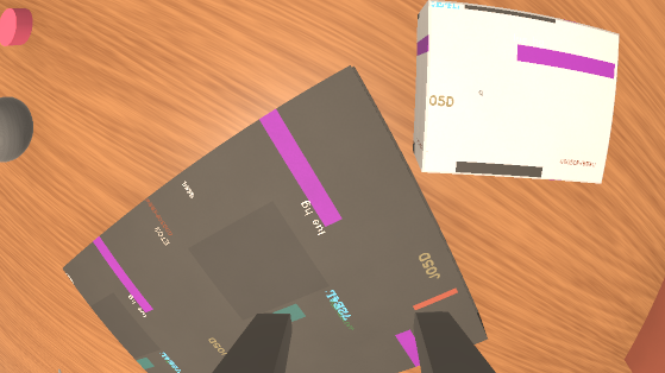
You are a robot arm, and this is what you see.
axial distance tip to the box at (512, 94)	1.9 in
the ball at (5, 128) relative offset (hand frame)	7.5 in left, 1.8 in up and 2.8 in forward
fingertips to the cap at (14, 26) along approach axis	3.5 in
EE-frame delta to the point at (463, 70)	1.4 in right, 2.2 in up and 2.0 in forward
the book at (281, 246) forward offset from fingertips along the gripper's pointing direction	2.7 in
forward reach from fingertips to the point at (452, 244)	3.3 in
